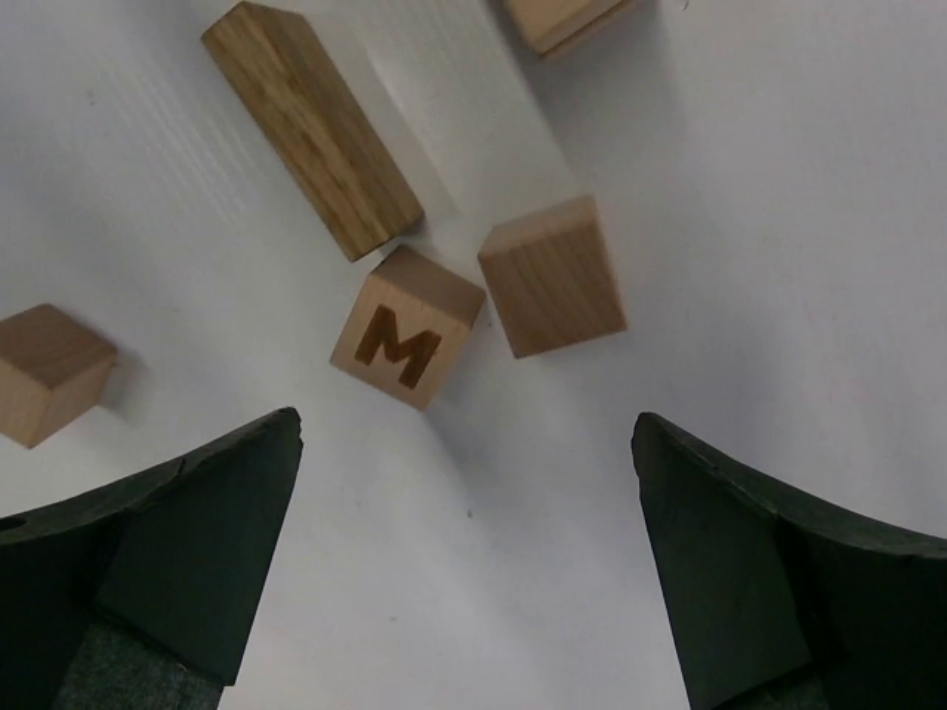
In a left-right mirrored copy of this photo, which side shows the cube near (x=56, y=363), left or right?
right

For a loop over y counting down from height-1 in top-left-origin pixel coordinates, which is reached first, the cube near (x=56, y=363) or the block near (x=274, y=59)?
the cube

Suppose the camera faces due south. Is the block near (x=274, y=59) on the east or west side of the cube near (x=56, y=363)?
west

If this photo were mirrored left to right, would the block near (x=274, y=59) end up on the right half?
yes

